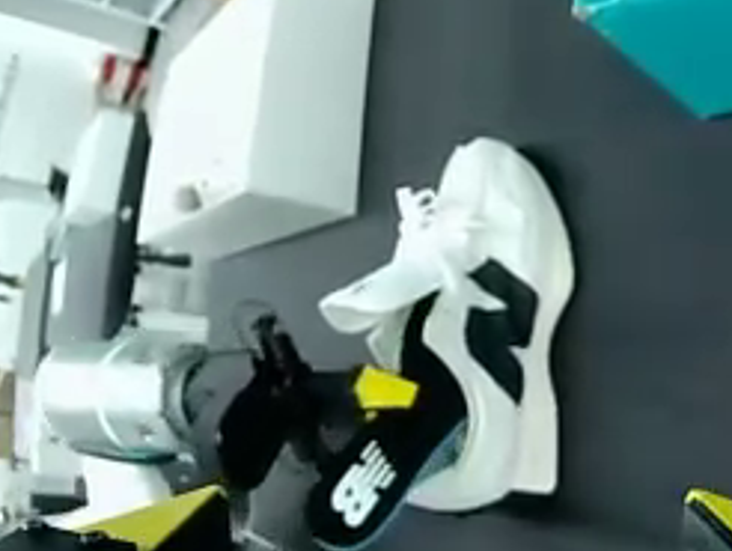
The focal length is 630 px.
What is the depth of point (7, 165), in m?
3.89
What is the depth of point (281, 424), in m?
0.46
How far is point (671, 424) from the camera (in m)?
0.40
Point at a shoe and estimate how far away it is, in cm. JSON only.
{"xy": [471, 293], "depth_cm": 43.8}
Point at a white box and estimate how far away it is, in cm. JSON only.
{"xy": [260, 99], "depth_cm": 61.3}
